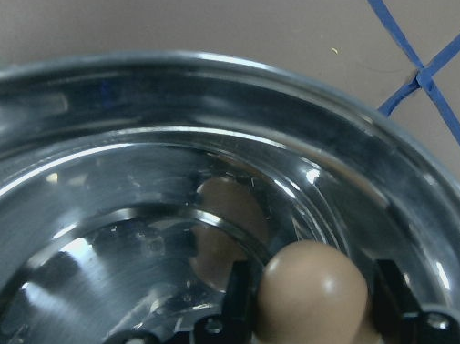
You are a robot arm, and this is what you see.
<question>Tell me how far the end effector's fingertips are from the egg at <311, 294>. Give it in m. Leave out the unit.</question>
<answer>0.025</answer>
